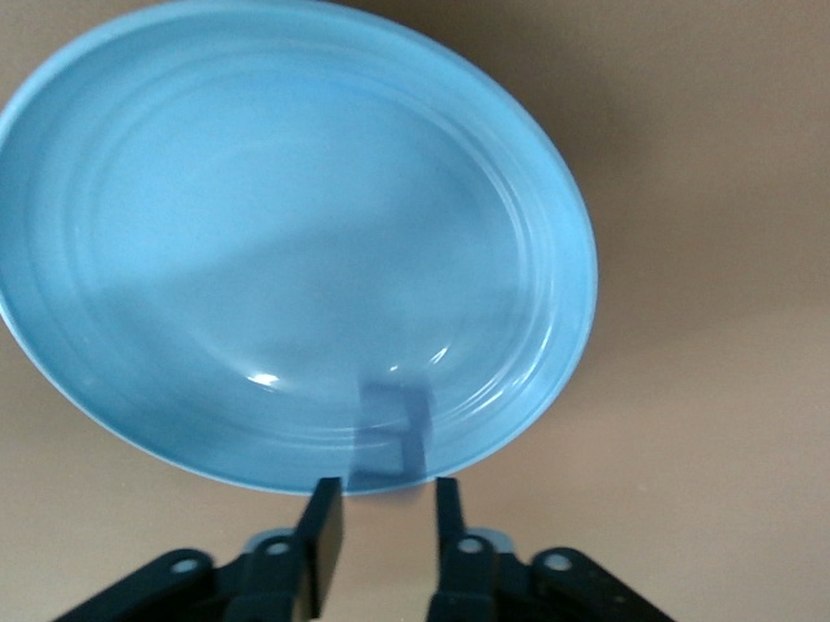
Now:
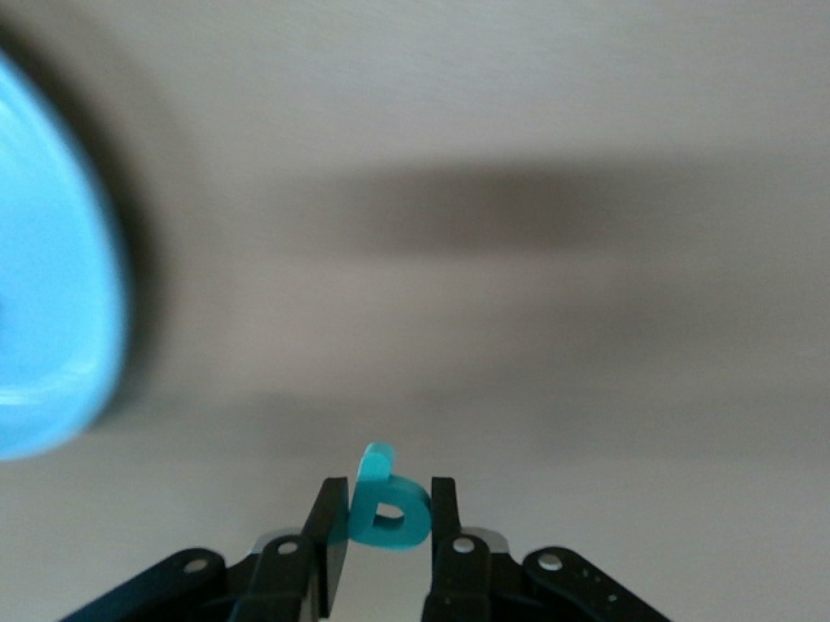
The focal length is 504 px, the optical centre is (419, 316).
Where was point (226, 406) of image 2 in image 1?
[607, 387]
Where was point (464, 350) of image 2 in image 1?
out of view
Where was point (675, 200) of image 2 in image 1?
out of view
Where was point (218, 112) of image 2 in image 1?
[686, 112]
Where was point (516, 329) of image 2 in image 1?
out of view
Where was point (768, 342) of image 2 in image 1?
out of view
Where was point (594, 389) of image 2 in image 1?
out of view
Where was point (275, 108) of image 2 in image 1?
[754, 96]
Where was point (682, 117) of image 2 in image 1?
out of view
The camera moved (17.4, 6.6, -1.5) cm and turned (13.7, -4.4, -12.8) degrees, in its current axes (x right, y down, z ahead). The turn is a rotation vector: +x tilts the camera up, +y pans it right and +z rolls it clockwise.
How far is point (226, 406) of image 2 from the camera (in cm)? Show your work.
Same point in image 1: (607, 387)
Lens distortion: small
Corrected for the turn = (607, 387) rotated by (-13.7, 4.4, 12.8) degrees = (632, 571)
Disparity in x = 632 − 226 = 406 px
Pixels from centre = 632 − 419 = 213 px
Depth = (focal length × move right − pixels from centre × move ahead) / disparity = (504 × 17.4 − 213 × (-1.5)) / 406 = (8769.6 − (-319.5)) / 406 = 9089.1 / 406 = 22.4 cm
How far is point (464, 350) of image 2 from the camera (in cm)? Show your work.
Same point in image 1: out of view, so can't triangulate
Depth by eye ≈ 19.6 cm
